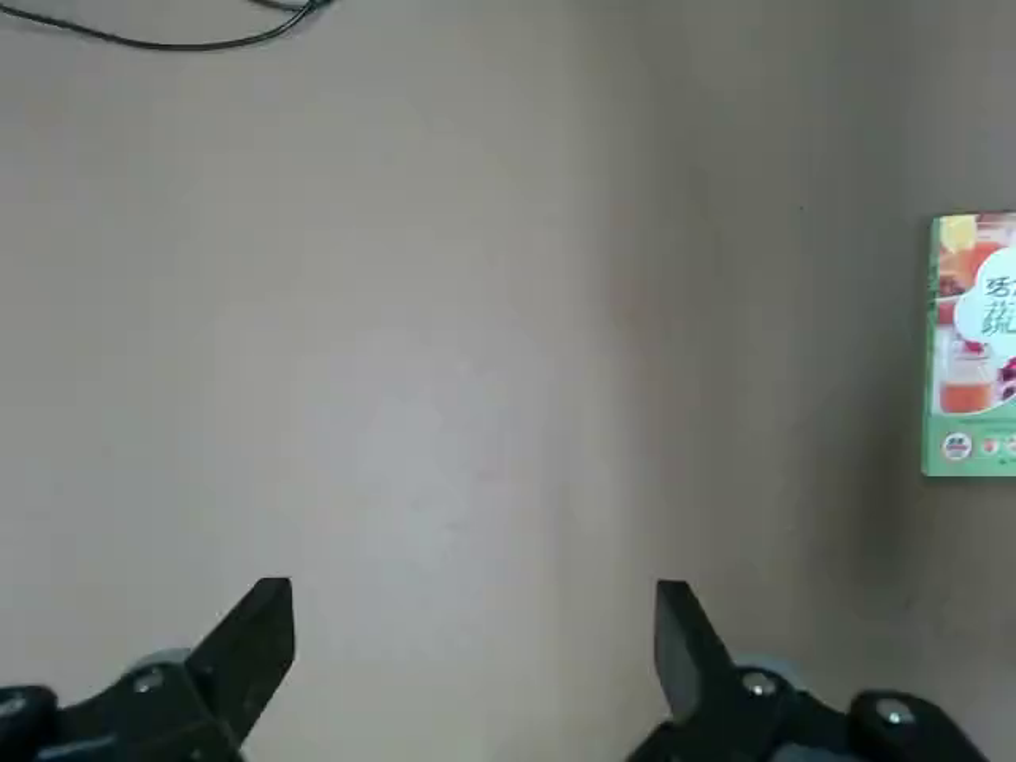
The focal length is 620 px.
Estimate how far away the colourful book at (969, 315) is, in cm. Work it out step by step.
Actual size ≈ 23.8 cm
Edge pixels: (969, 215), (969, 475)
Apparent size = 475 - 215 = 260 px
Depth = focal length · actual size / apparent size = 620 · 23.8 / 260 = 56.8 cm
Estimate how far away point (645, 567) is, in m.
0.607
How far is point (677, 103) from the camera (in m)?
0.555
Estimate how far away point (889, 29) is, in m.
0.539
